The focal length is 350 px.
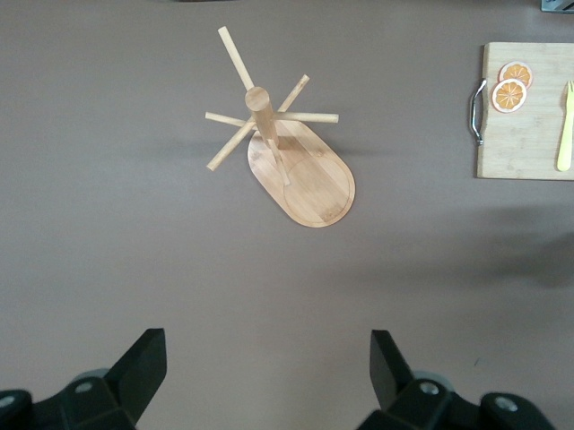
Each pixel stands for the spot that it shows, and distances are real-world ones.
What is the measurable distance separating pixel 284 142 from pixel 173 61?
249 mm

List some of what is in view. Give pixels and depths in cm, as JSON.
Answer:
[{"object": "cutting board", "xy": [525, 112], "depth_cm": 61.5}]

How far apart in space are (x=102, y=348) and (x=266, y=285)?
13.25 inches

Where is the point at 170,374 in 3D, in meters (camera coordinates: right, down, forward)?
(-0.227, 0.297, 0.660)

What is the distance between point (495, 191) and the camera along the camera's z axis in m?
0.641

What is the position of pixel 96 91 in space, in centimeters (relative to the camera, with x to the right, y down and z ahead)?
(-35.0, -23.0, 62.4)

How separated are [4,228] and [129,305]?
0.271 meters

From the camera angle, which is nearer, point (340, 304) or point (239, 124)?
point (239, 124)

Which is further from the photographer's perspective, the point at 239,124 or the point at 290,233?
the point at 290,233

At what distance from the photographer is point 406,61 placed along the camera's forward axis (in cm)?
62.4

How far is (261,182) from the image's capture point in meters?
0.630

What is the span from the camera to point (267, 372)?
26.01 inches

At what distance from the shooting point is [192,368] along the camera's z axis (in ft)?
2.164

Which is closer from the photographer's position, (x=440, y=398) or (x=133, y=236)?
(x=440, y=398)

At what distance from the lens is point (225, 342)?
656mm

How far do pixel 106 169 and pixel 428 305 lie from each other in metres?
0.650

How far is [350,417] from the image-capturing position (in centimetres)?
66.7

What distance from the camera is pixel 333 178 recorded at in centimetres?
63.0
